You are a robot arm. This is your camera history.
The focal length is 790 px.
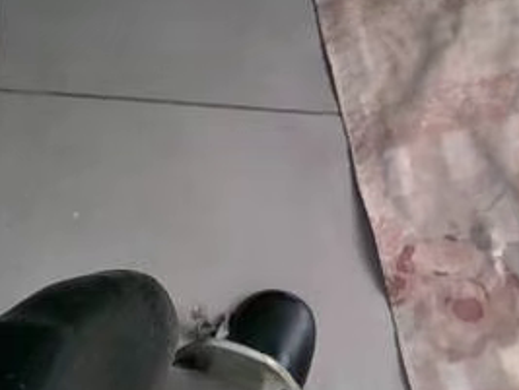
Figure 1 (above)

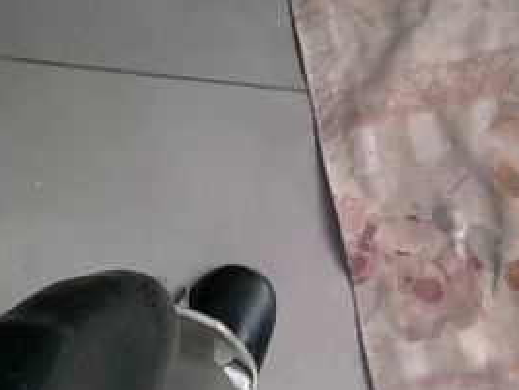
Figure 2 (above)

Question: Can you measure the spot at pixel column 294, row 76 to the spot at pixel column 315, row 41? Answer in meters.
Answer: ~0.033 metres

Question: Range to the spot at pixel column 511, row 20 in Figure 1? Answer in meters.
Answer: ~0.617 metres

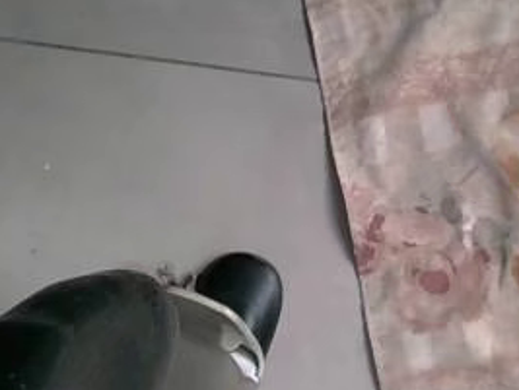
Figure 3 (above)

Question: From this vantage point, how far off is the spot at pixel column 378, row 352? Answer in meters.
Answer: ~0.623 metres

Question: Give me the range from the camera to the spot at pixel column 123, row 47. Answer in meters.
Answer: ~0.643 metres

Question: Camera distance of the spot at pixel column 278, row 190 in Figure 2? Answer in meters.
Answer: ~0.633 metres

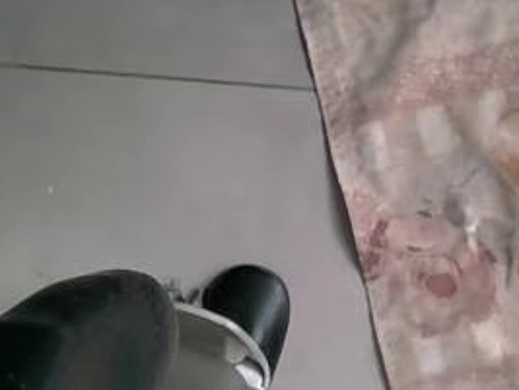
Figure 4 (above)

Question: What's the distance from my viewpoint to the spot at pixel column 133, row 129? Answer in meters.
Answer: ~0.644 metres

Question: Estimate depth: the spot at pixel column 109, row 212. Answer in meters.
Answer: ~0.645 metres

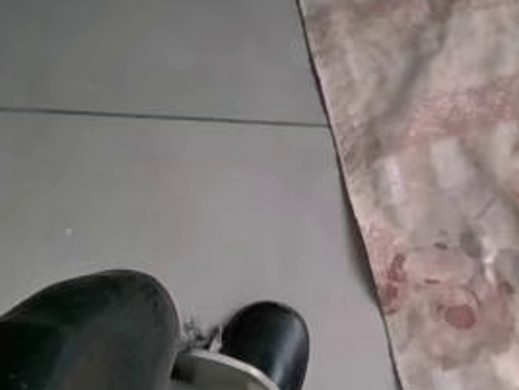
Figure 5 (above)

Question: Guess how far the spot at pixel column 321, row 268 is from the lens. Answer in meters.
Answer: ~0.629 metres

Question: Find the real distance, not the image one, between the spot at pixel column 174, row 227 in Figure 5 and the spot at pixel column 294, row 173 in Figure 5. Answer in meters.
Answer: ~0.107 metres

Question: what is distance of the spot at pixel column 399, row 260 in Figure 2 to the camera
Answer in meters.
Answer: ~0.624 metres

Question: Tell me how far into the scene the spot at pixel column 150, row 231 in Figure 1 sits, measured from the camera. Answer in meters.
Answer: ~0.643 metres

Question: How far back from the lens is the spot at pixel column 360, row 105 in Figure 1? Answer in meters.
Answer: ~0.628 metres

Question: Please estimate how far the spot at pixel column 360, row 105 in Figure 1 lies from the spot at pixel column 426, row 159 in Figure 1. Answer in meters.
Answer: ~0.069 metres

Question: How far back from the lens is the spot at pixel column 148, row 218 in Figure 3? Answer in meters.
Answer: ~0.640 metres

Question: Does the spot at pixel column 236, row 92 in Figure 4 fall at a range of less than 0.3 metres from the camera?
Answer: no

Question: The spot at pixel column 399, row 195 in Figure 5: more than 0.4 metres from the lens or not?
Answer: yes

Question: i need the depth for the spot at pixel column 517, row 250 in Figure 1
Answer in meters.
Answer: ~0.608 metres

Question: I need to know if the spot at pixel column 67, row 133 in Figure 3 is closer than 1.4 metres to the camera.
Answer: yes

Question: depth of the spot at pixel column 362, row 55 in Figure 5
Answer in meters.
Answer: ~0.635 metres

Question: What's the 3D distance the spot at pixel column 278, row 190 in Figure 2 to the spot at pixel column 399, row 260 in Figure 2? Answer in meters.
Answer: ~0.112 metres

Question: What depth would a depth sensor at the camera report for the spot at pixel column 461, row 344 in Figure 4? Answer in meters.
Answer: ~0.613 metres

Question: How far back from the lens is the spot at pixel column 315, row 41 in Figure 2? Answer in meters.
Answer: ~0.633 metres

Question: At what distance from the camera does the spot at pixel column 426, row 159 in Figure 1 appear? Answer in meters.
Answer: ~0.620 metres

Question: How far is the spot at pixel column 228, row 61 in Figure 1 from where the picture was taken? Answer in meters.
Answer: ~0.642 metres

